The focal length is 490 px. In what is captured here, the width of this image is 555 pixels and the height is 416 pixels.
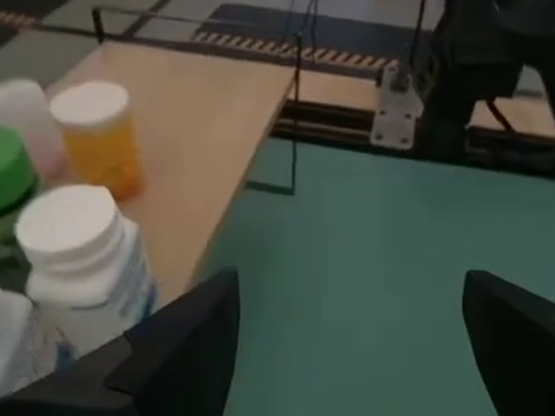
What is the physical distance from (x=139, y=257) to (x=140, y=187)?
113 mm

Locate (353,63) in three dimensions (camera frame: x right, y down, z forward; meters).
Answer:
(0.366, -0.694, 2.339)

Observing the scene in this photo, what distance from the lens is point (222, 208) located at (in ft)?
1.052

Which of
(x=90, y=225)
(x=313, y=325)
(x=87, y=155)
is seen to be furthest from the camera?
(x=313, y=325)

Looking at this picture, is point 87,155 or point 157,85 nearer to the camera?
point 87,155

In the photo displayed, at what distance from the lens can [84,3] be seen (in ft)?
9.287

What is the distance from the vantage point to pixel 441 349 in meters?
0.402

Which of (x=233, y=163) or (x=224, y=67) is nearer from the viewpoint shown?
(x=233, y=163)

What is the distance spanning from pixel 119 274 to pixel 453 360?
29.8 cm

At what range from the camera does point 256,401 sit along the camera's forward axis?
37.8 cm

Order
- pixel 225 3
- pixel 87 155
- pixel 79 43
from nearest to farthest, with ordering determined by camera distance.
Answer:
pixel 87 155 → pixel 79 43 → pixel 225 3

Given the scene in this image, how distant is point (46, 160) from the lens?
0.344 metres

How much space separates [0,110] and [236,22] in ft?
8.142

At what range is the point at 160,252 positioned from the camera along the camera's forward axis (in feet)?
0.965

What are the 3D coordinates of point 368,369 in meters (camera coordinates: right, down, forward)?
(0.074, 0.131, 0.393)

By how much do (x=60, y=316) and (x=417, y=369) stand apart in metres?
0.286

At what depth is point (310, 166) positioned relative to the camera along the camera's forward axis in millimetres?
570

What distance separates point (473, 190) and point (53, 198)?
0.448 metres

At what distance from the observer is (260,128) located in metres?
0.385

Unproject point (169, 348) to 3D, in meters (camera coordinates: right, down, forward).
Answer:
(-0.015, 0.020, 0.072)

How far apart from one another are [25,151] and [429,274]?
35.8 centimetres

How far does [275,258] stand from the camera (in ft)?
1.566
